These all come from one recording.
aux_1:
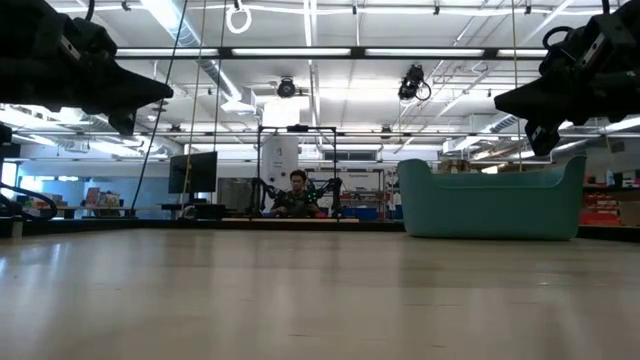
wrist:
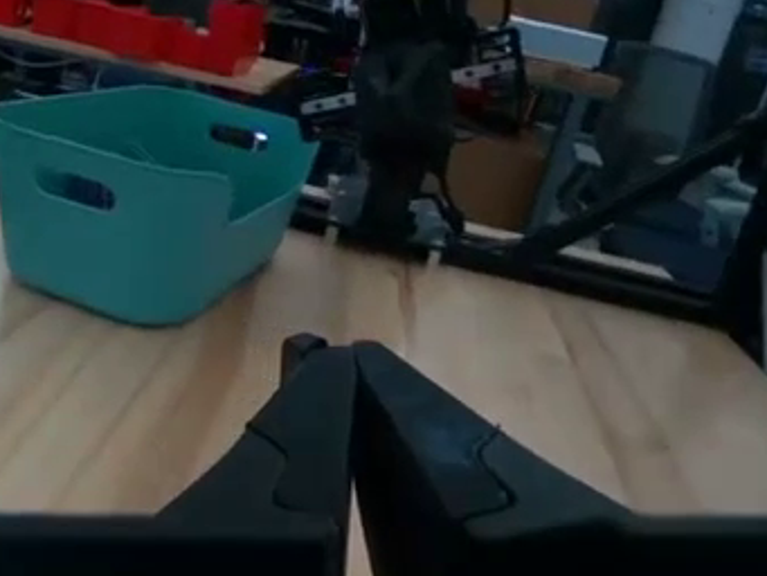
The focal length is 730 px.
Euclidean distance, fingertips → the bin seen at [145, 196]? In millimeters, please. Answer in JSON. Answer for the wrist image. {"estimate_mm": 370}
